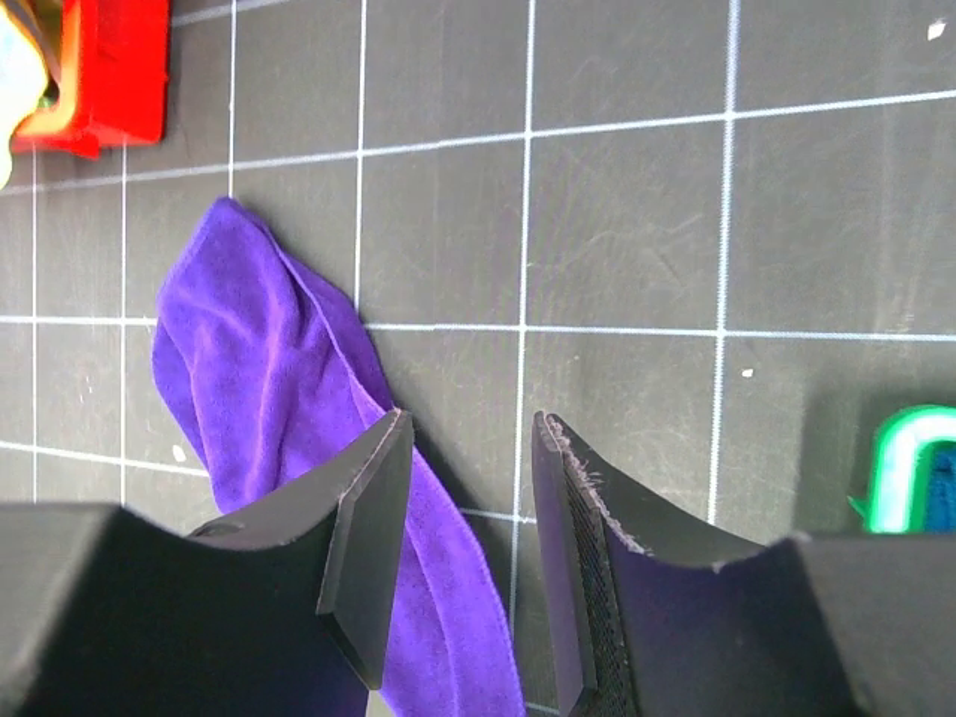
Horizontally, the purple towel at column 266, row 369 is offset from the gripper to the left.
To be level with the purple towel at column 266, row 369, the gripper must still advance 16 centimetres.
